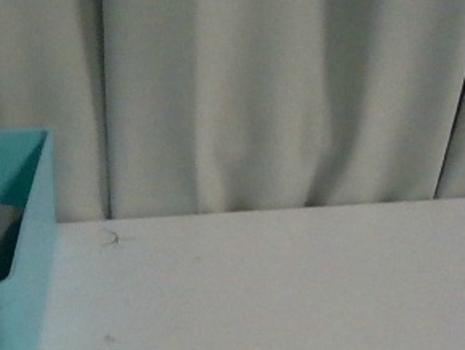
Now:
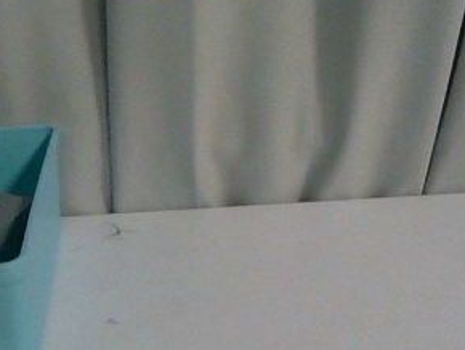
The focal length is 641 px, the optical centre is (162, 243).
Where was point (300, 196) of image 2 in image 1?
[307, 201]
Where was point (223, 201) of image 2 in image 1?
[226, 206]
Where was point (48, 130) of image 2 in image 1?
[42, 134]
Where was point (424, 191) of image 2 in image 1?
[436, 195]
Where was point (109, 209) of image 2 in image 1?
[107, 214]
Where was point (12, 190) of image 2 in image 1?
[2, 199]
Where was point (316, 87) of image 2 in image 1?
[324, 87]
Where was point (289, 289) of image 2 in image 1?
[296, 303]
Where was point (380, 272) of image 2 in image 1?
[392, 283]
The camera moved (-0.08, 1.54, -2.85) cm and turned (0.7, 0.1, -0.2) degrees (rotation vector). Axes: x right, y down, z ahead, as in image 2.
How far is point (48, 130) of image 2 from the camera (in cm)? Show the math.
Match in image 1: (42, 134)
Lens distortion: small
With the camera's turn undone = (42, 134) rotated by (-0.7, -0.1, 0.2) degrees = (41, 142)
Shift in y = 142 - 130 = 12 px
Pixels from centre = 142 - 243 = -101 px
Depth = (focal length * move down - pixels from centre * move ahead) / shift = (641 * 1.54 - (-101) * (-2.85)) / 12 = (987.14 - 287.85) / 12 = 699.29 / 12 = 58.3 cm
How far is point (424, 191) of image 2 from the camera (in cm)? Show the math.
Match in image 1: (436, 195)
Lens distortion: small
With the camera's turn undone = (436, 195) rotated by (-0.7, -0.1, 0.2) degrees = (435, 204)
Shift in y = 204 - 191 = 13 px
Pixels from centre = 204 - 243 = -39 px
Depth = (focal length * move down - pixels from centre * move ahead) / shift = (641 * 1.54 - (-39) * (-2.85)) / 13 = (987.14 - 111.15) / 13 = 875.99 / 13 = 67.4 cm
